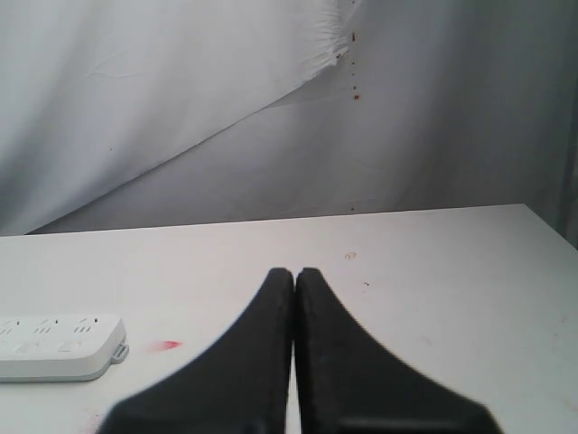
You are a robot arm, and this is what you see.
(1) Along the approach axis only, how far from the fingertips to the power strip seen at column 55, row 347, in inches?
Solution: 9.5
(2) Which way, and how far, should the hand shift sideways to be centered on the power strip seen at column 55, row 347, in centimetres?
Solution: left: 21.3
